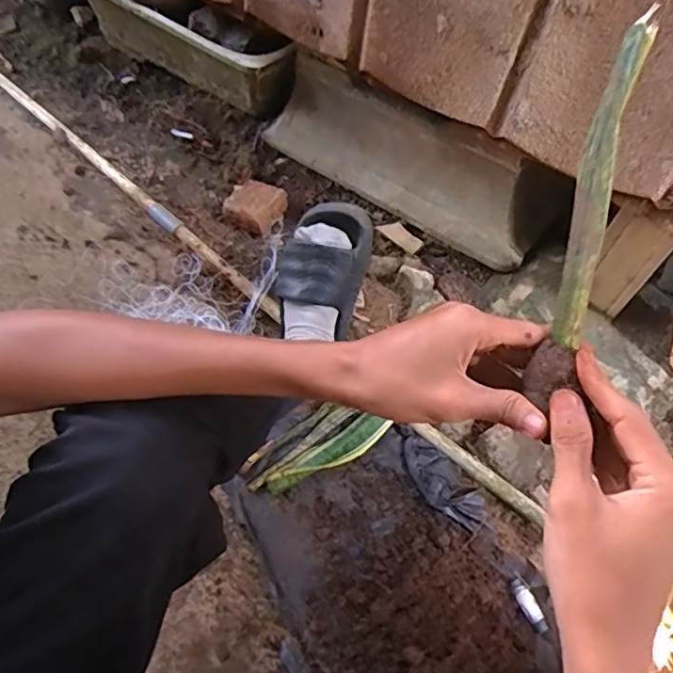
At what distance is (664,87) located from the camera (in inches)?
20.93

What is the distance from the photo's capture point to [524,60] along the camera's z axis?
584mm

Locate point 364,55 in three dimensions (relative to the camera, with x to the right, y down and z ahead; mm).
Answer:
(36, -356, 684)

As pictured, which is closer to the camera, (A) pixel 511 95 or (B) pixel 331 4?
(A) pixel 511 95

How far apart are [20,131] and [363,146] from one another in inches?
29.08

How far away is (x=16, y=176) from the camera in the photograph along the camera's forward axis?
1052 mm

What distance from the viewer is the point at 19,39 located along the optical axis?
1340 mm

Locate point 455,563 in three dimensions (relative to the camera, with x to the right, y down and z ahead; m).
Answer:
(0.146, 0.278, 0.698)

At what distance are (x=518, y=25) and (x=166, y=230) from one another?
2.209 ft

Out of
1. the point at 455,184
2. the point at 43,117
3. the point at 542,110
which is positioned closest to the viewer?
the point at 542,110

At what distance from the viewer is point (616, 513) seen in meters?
0.263

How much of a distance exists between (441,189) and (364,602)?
0.624 metres

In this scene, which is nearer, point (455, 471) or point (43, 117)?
point (455, 471)

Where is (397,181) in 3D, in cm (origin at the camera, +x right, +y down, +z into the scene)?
(10.7, -27.0, 95.0)

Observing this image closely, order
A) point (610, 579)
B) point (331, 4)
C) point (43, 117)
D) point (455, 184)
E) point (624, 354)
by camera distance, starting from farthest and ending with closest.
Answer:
point (43, 117)
point (455, 184)
point (624, 354)
point (331, 4)
point (610, 579)

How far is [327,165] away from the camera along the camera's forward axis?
1022 mm

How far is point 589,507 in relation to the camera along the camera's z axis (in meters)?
0.268

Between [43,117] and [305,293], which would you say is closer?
[305,293]

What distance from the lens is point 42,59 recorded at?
4.305ft

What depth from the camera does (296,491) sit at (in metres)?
0.739

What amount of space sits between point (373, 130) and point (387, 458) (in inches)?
21.47

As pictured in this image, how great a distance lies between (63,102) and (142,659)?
3.769ft

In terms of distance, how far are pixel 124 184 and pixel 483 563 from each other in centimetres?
88.5
